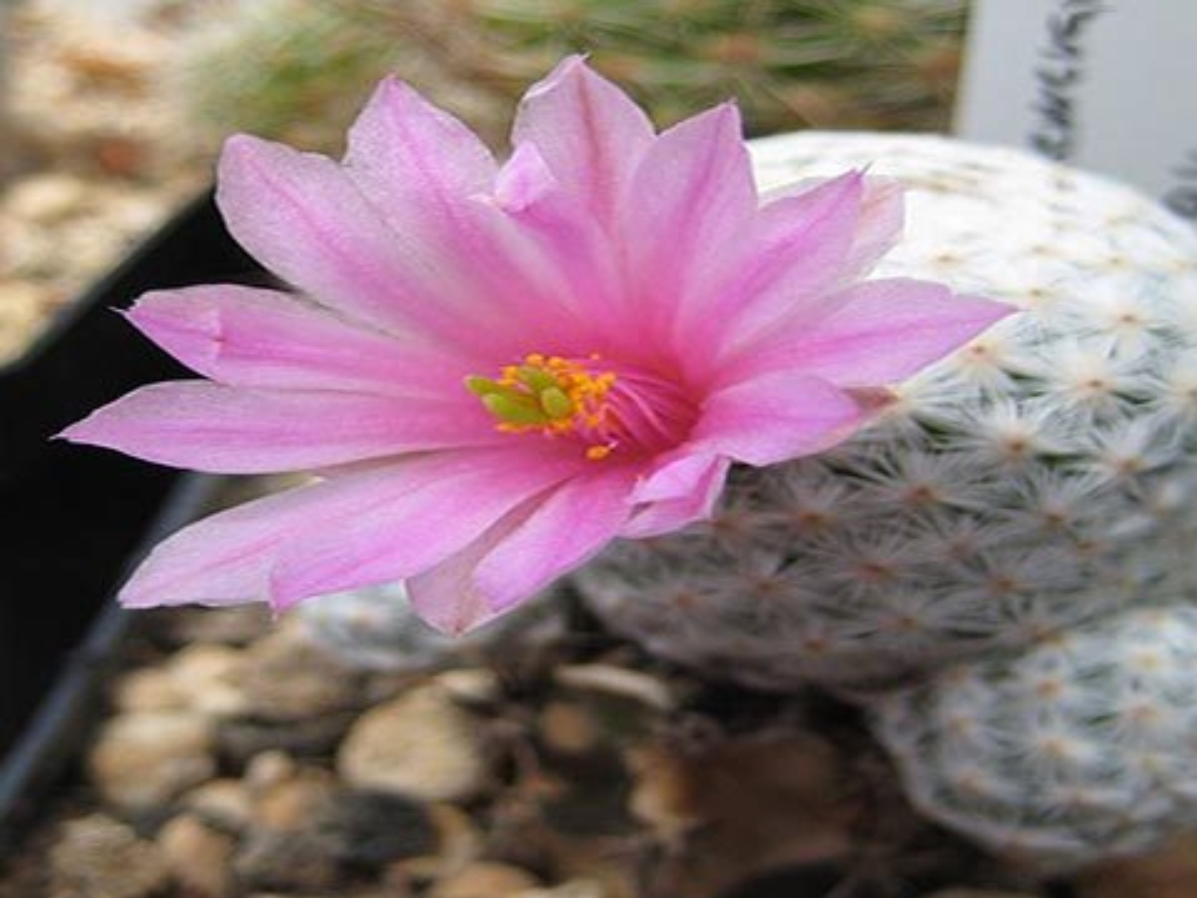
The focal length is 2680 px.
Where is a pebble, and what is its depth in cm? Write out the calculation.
Location: (741, 811)
Edge pixels: (649, 826), (856, 801)
Span in the image = √((856 − 649)² + (826 − 801)²) = 209 px
Real span ≈ 1.2 cm
Depth = focal length × real span / span in the image = 2680 × 1.2 / 209 = 15.4 cm
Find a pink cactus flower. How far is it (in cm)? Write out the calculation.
Location: (512, 350)
Edge pixels: (71, 440), (991, 305)
Span in the image = √((991 − 71)² + (440 − 305)²) = 930 px
Real span ≈ 4.2 cm
Depth = focal length × real span / span in the image = 2680 × 4.2 / 930 = 12.1 cm
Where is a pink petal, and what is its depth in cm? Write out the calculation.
Location: (325, 532)
Edge pixels: (125, 587), (544, 482)
Span in the image = √((544 − 125)² + (587 − 482)²) = 432 px
Real span ≈ 1.9 cm
Depth = focal length × real span / span in the image = 2680 × 1.9 / 432 = 11.8 cm
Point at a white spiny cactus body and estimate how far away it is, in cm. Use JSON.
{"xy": [983, 442], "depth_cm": 13.1}
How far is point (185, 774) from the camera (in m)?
0.165
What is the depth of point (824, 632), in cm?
14.1
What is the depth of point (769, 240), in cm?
11.8
